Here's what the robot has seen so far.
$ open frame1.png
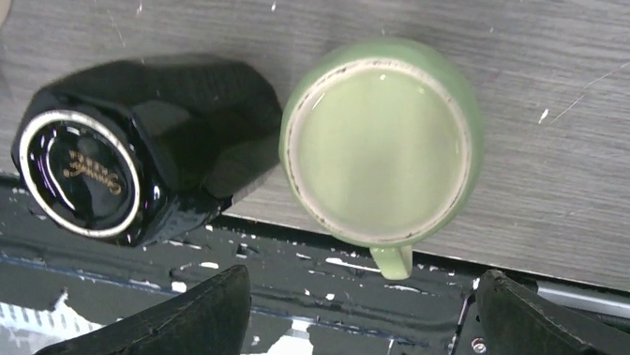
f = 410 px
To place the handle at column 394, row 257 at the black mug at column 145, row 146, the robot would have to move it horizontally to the left in the image.
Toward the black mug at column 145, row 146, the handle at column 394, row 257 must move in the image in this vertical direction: up.
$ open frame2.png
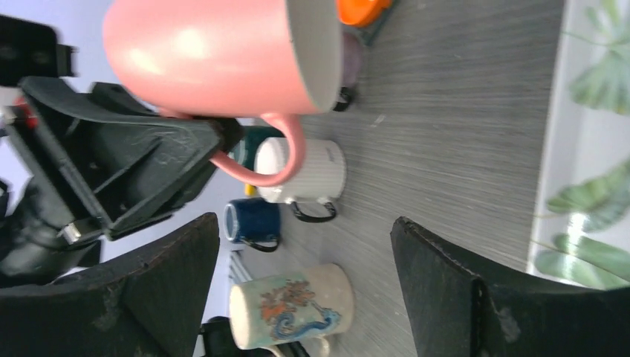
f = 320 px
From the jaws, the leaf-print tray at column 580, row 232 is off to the right as seen in the photo.
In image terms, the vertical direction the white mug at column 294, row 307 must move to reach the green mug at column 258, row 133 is up.
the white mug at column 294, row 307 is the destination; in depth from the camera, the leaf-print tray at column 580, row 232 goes farther
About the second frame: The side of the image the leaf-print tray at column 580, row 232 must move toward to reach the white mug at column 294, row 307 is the left.
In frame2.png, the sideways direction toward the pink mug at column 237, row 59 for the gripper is left.
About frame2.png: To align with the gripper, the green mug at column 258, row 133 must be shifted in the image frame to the right.
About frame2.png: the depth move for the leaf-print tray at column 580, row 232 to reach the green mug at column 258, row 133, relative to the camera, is farther
